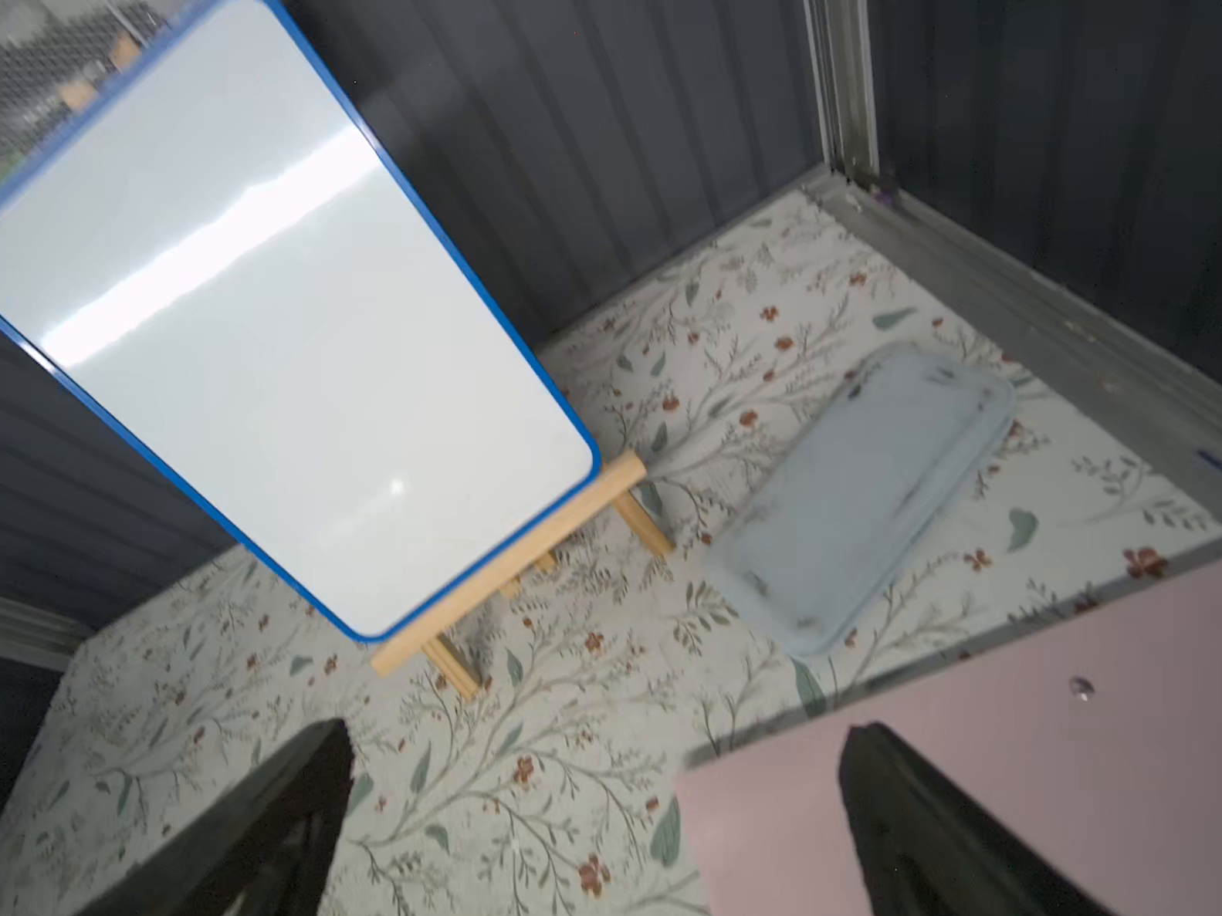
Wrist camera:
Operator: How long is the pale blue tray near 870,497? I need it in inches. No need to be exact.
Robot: about 8 in
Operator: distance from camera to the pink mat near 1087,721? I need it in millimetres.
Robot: about 228 mm
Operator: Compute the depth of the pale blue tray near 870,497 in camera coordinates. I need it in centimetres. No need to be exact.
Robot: about 31 cm
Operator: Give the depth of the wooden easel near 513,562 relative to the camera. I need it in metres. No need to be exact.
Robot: about 0.33 m
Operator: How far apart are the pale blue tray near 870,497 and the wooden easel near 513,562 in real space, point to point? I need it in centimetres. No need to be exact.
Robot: about 22 cm
